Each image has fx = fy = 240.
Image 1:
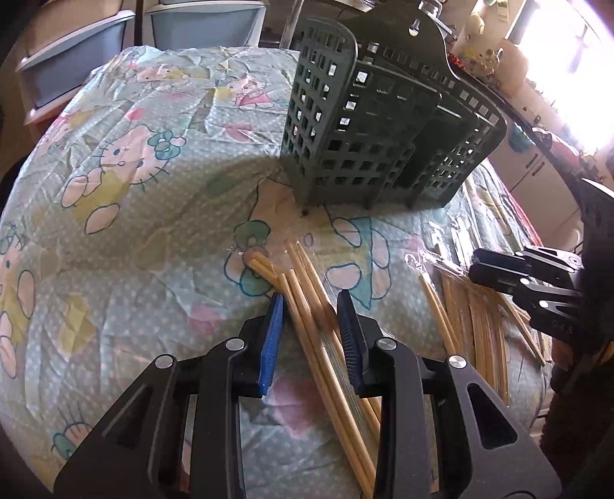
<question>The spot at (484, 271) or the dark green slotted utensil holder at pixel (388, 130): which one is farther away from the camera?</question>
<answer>Between the spot at (484, 271) and the dark green slotted utensil holder at pixel (388, 130), the more distant from the lens is the spot at (484, 271).</answer>
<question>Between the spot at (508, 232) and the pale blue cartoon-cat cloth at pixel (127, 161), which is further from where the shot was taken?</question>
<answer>Depth comparison of the pale blue cartoon-cat cloth at pixel (127, 161) and the spot at (508, 232): the farther is the spot at (508, 232).</answer>
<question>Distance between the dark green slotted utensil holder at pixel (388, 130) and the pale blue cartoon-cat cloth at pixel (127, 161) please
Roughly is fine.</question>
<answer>A straight line from the dark green slotted utensil holder at pixel (388, 130) to the pale blue cartoon-cat cloth at pixel (127, 161) would be 0.20m long.</answer>
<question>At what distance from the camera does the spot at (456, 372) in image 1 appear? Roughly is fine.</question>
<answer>From where the picture was taken, the spot at (456, 372) in image 1 is about 0.06m away.</answer>
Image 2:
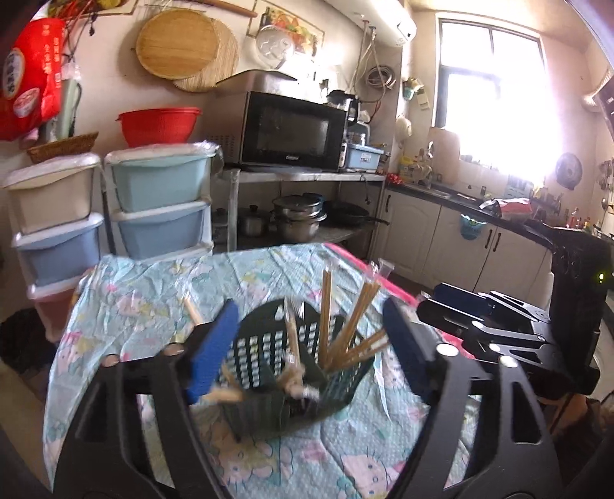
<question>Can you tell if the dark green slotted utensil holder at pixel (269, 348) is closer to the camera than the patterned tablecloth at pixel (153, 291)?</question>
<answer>Yes.</answer>
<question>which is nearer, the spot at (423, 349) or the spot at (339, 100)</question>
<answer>In the comparison between the spot at (423, 349) and the spot at (339, 100), the closer to the camera is the spot at (423, 349).</answer>
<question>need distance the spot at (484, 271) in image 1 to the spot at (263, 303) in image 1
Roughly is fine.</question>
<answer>The 3D distance between the spot at (484, 271) in image 1 and the spot at (263, 303) in image 1 comes to 0.16m.</answer>
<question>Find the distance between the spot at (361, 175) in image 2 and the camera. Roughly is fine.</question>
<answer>The spot at (361, 175) in image 2 appears at a camera distance of 1.27m.</answer>
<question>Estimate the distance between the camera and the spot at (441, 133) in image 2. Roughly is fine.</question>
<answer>The depth of the spot at (441, 133) in image 2 is 1.63m.</answer>
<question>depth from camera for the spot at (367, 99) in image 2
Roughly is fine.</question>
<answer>The picture puts the spot at (367, 99) in image 2 at a depth of 1.60m.</answer>
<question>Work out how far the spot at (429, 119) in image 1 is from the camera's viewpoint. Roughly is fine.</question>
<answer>As far as I can tell, the spot at (429, 119) in image 1 is 0.12m from the camera.</answer>
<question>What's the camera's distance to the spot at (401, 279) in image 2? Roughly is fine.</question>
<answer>Measured from the camera, the spot at (401, 279) in image 2 is 1.65m away.</answer>
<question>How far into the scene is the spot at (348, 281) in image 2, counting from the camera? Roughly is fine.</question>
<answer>From where the picture was taken, the spot at (348, 281) in image 2 is about 0.59m away.</answer>
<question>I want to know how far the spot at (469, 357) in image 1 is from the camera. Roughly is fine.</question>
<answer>As far as I can tell, the spot at (469, 357) in image 1 is 0.14m from the camera.</answer>
